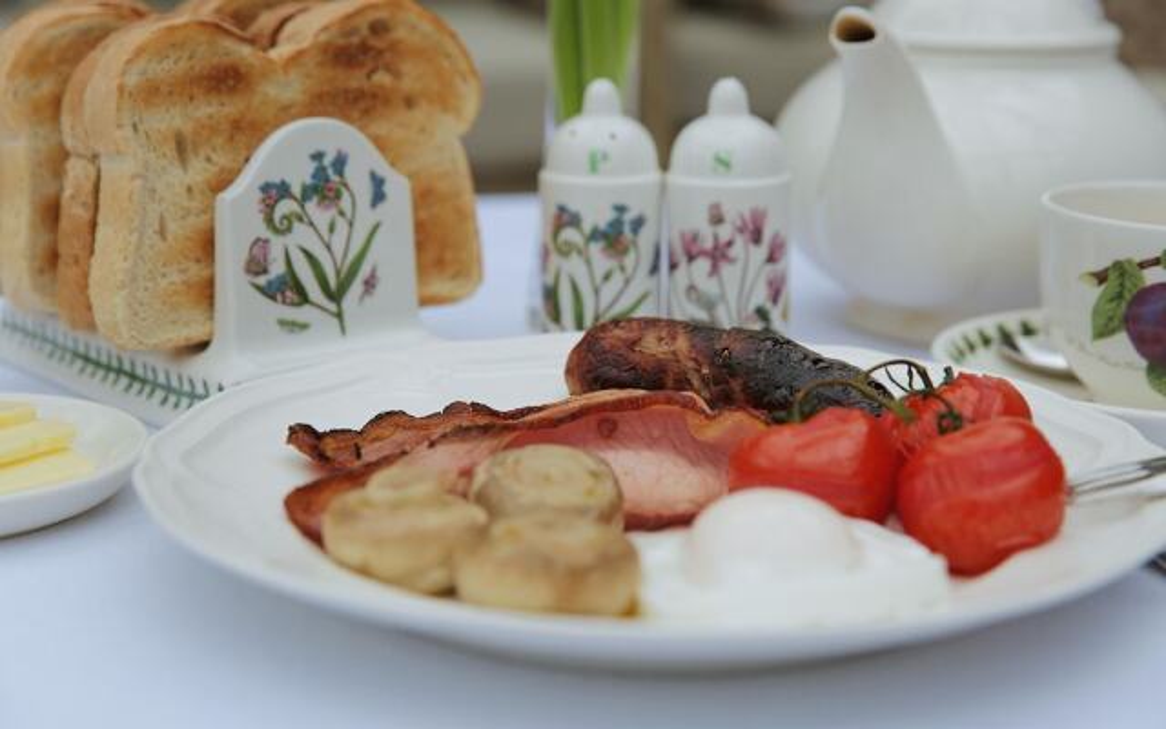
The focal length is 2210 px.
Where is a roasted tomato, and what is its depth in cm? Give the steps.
Position in the image: (824, 462)
Edge pixels: (733, 454), (897, 469)
Apparent size = sqrt((897 - 733)**2 + (469 - 454)**2) = 165 px
True size ~ 4.4 cm
Depth = focal length * true size / apparent size = 2210 * 4.4 / 165 = 58.9 cm
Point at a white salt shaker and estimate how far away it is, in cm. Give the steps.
Position in the image: (729, 217)
Edge pixels: (726, 79), (731, 325)
Apparent size = sqrt((731 - 726)**2 + (325 - 79)**2) = 246 px
True size ~ 9.0 cm
Depth = focal length * true size / apparent size = 2210 * 9.0 / 246 = 80.9 cm
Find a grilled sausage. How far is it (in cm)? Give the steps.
Position in the image: (711, 367)
Edge pixels: (572, 352), (882, 389)
Apparent size = sqrt((882 - 572)**2 + (389 - 352)**2) = 312 px
True size ~ 9.6 cm
Depth = focal length * true size / apparent size = 2210 * 9.6 / 312 = 68.0 cm
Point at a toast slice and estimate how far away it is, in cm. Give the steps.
Position in the image: (75, 199)
Edge pixels: (71, 327), (97, 46)
Apparent size = sqrt((97 - 71)**2 + (327 - 46)**2) = 282 px
True size ~ 9.9 cm
Depth = focal length * true size / apparent size = 2210 * 9.9 / 282 = 77.6 cm
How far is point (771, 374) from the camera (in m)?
0.665
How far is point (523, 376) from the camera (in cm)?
72.0
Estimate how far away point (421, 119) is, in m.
0.827
